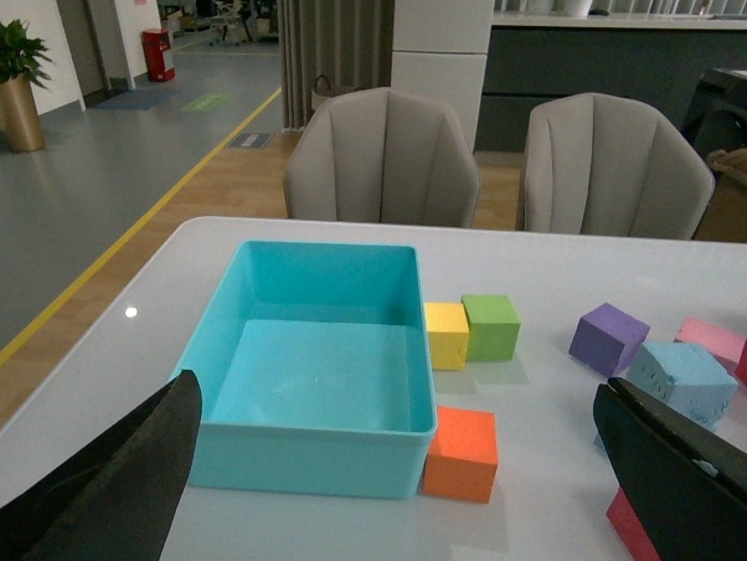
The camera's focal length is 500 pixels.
jaw tips to the blue block seen at (681, 374) forward along the gripper's axis = 259 mm.
fingertip-to-blue block seen at (681, 374) lateral offset = Right by 285 mm.
